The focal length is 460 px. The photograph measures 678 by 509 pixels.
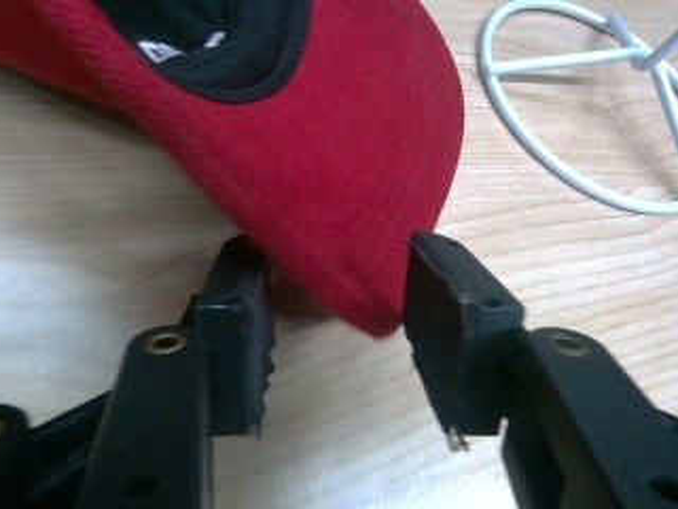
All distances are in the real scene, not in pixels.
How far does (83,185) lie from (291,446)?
0.328ft

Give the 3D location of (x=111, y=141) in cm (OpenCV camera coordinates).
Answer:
(-7.5, -3.8, 14.5)

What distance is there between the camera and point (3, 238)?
0.399ft

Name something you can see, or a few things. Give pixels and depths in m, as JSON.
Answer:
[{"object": "brim", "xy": [357, 181], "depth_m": 0.158}]

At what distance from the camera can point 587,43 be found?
268mm

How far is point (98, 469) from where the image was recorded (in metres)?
0.05

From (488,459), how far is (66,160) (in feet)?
0.53

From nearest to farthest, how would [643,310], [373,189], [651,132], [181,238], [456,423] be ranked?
[456,423] → [181,238] → [373,189] → [643,310] → [651,132]

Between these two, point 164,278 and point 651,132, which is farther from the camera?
point 651,132

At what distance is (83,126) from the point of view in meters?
0.14

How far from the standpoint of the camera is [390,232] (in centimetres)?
15.4

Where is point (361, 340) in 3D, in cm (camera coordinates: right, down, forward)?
(0.7, 2.7, 14.6)

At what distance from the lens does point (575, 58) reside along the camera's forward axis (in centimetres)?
22.9

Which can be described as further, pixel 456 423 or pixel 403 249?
pixel 403 249

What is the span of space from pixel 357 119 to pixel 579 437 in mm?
137

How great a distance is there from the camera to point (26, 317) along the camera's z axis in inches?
4.55

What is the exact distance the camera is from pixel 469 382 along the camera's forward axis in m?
0.08

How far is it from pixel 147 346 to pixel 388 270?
8.6 centimetres
